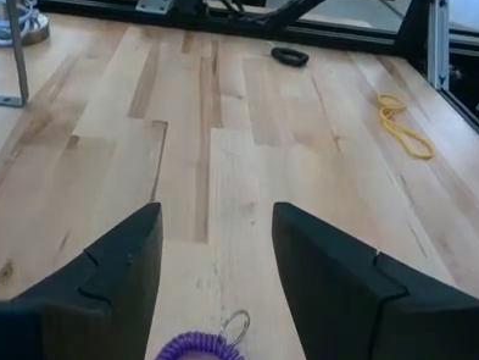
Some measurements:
**How much should the hand move up or down, in its own frame, to line up with the purple coil at pixel (194, 341) in inches? No need to be exact.**
5 inches down.

**What's the forward offset of the purple coil at pixel (194, 341) from the fingertips along the tool axis in inches? No need to be exact.**
3 inches.

